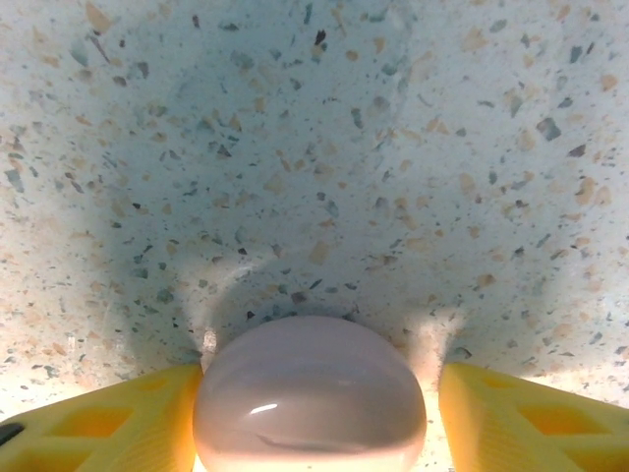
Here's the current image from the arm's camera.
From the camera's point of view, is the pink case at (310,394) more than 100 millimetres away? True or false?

False

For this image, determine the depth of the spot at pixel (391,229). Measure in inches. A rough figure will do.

3 inches

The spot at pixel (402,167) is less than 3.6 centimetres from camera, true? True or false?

False

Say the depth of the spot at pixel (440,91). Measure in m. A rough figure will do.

0.07 metres

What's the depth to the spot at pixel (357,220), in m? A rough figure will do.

0.08 metres

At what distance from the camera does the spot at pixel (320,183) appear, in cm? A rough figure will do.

7 centimetres

